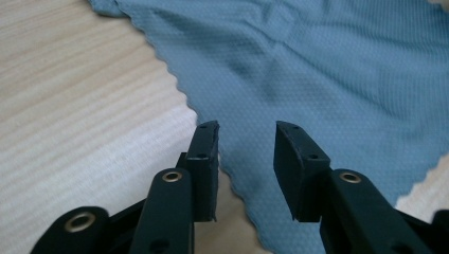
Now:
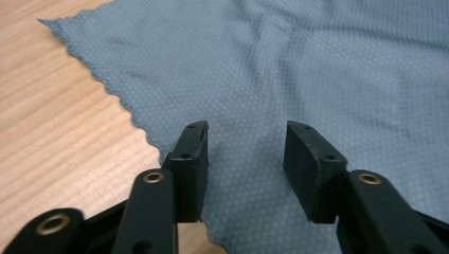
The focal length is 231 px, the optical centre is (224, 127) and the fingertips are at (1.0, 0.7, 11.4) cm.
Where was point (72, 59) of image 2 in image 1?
[111, 38]
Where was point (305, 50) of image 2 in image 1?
[304, 40]
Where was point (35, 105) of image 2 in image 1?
[78, 76]
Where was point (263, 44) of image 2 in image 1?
[268, 30]
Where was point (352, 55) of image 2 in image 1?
[342, 48]
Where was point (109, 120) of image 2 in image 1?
[149, 95]
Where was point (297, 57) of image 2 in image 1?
[296, 46]
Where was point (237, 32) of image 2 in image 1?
[248, 13]
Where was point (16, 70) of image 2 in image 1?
[57, 42]
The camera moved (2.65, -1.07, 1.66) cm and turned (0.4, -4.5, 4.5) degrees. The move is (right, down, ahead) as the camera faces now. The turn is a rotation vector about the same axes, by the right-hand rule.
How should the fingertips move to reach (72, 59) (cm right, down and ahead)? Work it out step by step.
Same point in image 1: (111, 38)
Lens distortion: small
Corrected for the turn = (111, 38) rotated by (-0.4, 4.5, -4.5) degrees = (127, 51)
Shift in x = 127 - 72 = 55 px
Pixels from centre = 127 - 224 = -97 px
Depth = (focal length × move right - pixels from centre × move ahead) / shift = (231 × 2.65 - (-97) × 1.66) / 55 = (612.15 - (-161.02)) / 55 = 773.17 / 55 = 14.1 cm
Right of the camera = (x - centre x) × depth / focal length = (72 - 224) × 14.1 / 231 = -9.3 cm
Down from the camera = (y - centre y) × depth / focal length = (59 - 127) × 14.1 / 231 = -4.2 cm
From the fingertips = (right, down, depth) - fingertips = (-9.3, -4.2, 14.1) - (1.0, 0.7, 11.4) = (-10.3, -4.9, 2.7) cm
Between the fingers? no
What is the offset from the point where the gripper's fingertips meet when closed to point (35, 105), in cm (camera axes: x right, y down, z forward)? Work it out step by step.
Same point in image 1: (78, 76)
Lens distortion: small
Corrected for the turn = (78, 76) rotated by (-0.4, 4.5, -4.5) degrees = (99, 90)
Shift in x = 99 - 35 = 64 px
Pixels from centre = 99 - 224 = -125 px
Depth = (focal length × move right - pixels from centre × move ahead) / shift = (231 × 2.65 - (-125) × 1.66) / 64 = (612.15 - (-207.5)) / 64 = 819.65 / 64 = 12.8 cm
Right of the camera = (x - centre x) × depth / focal length = (35 - 224) × 12.8 / 231 = -10.5 cm
Down from the camera = (y - centre y) × depth / focal length = (105 - 127) × 12.8 / 231 = -1.2 cm
From the fingertips = (right, down, depth) - fingertips = (-10.5, -1.2, 12.8) - (1.0, 0.7, 11.4) = (-11.5, -1.9, 1.4) cm
Between the fingers? no
